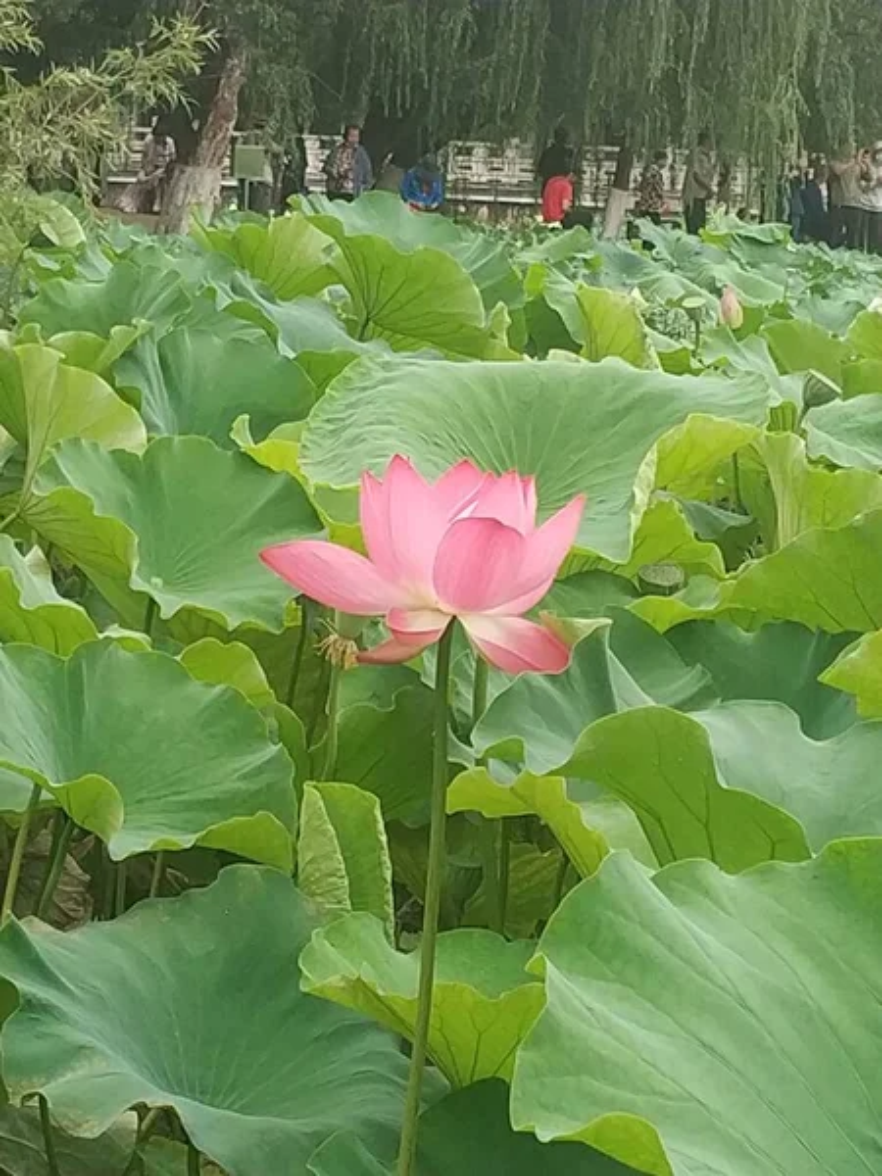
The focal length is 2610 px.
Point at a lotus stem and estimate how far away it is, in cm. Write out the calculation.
Pixel: (430, 908)
Edge pixels: (410, 1175), (449, 626)
Size in the image = sqrt((449 - 410)**2 + (1175 - 626)**2) = 550 px
True size ~ 42.5 cm
Depth = focal length * true size / size in the image = 2610 * 42.5 / 550 = 201.7 cm
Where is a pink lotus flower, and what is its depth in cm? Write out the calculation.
Pixel: (445, 567)
Edge pixels: (265, 551), (555, 571)
Size in the image = sqrt((555 - 265)**2 + (571 - 551)**2) = 291 px
True size ~ 22.5 cm
Depth = focal length * true size / size in the image = 2610 * 22.5 / 291 = 201.8 cm
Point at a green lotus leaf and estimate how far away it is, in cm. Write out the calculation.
Pixel: (522, 430)
Edge pixels: (310, 422), (761, 422)
Size in the image = 761 - 310 = 451 px
True size ~ 39.5 cm
Depth = focal length * true size / size in the image = 2610 * 39.5 / 451 = 228.6 cm
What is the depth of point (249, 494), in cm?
227.1
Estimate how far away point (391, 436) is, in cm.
226.6
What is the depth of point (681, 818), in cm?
208.6
